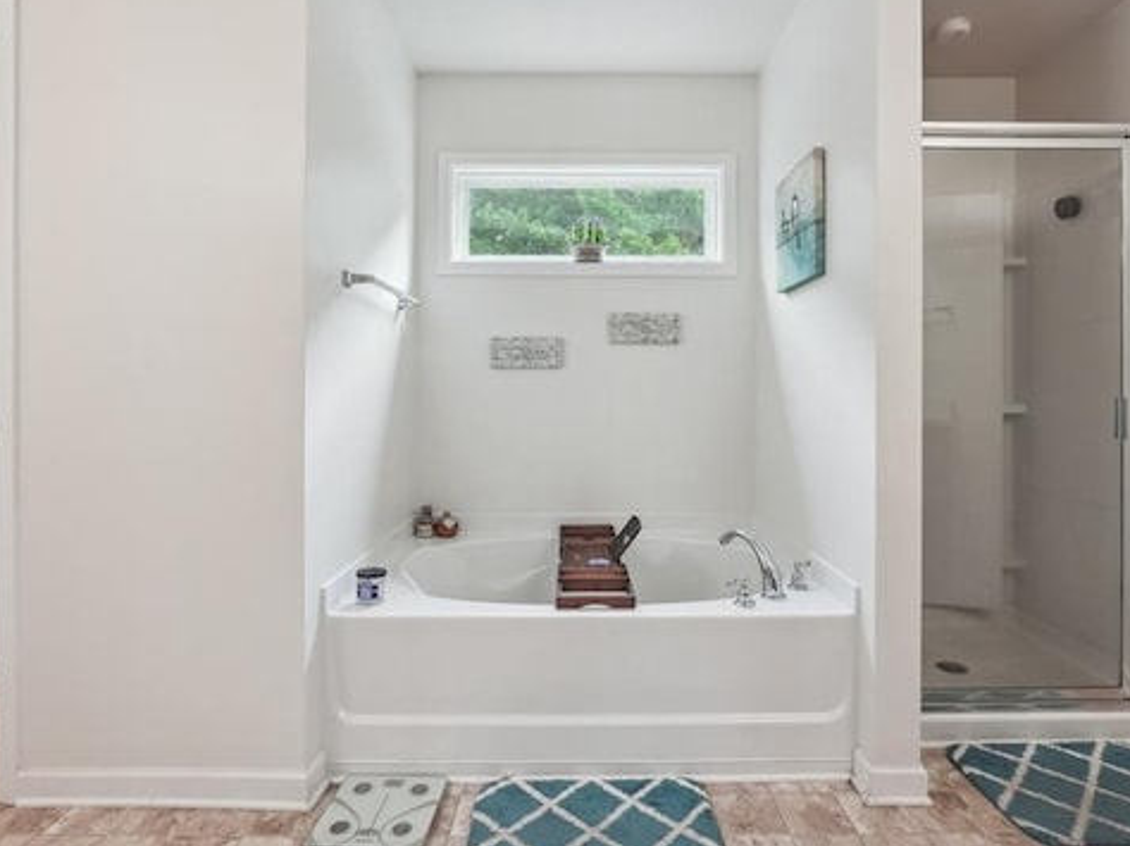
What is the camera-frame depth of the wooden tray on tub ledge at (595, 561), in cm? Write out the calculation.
Edges: (595, 523), (595, 608)
True size across the line of sight ~ 26.7 cm
Apparent size = 608 - 523 = 85 px
Focal length ~ 750 px
Distance from the camera = focal length * true size / apparent size = 750 * 26.7 / 85 = 235.6 cm
